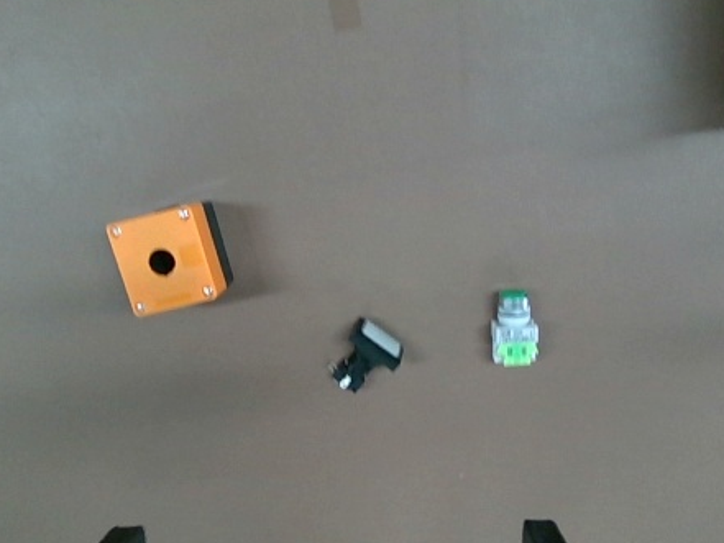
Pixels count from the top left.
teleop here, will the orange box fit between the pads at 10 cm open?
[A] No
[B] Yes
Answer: B
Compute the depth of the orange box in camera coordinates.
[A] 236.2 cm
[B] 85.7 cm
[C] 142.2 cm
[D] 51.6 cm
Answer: D
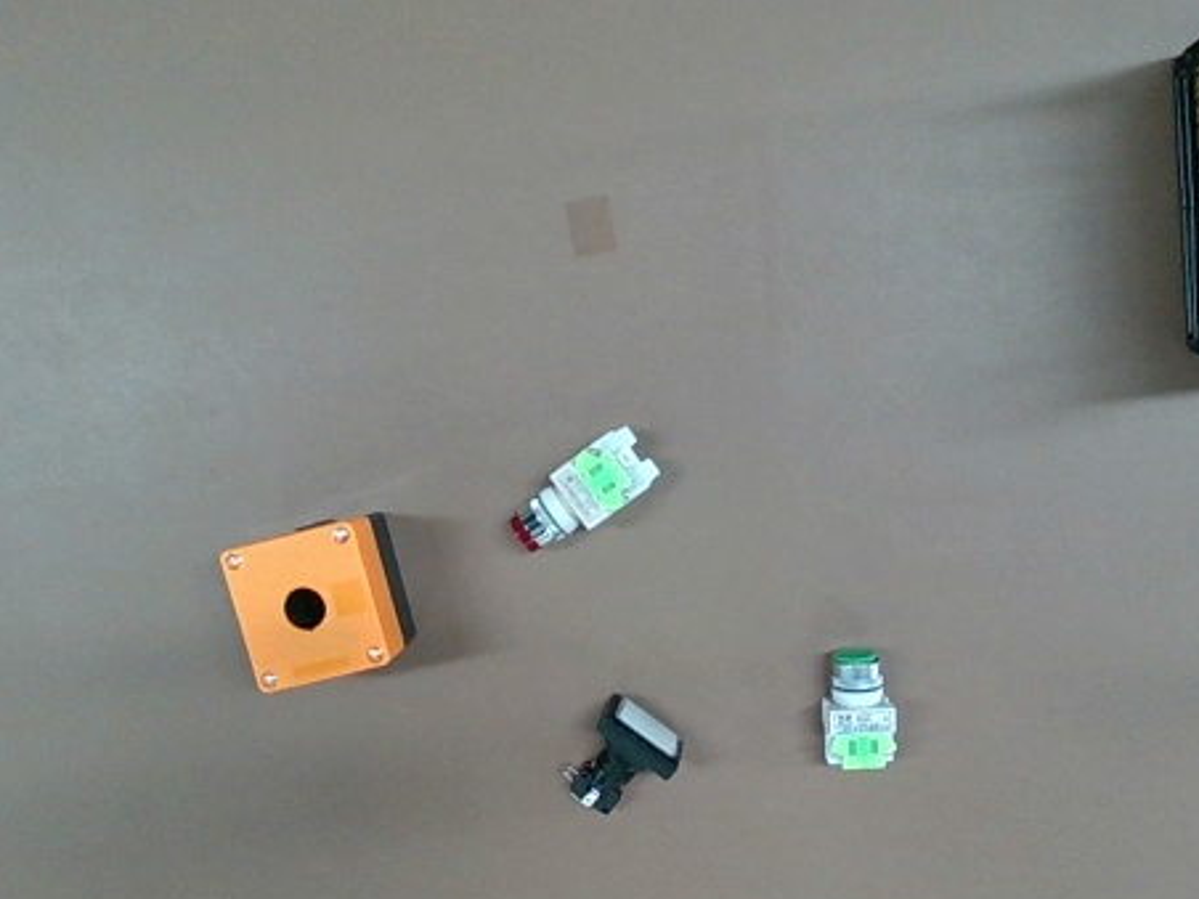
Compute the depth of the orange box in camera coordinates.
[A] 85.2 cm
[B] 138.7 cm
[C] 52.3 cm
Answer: C
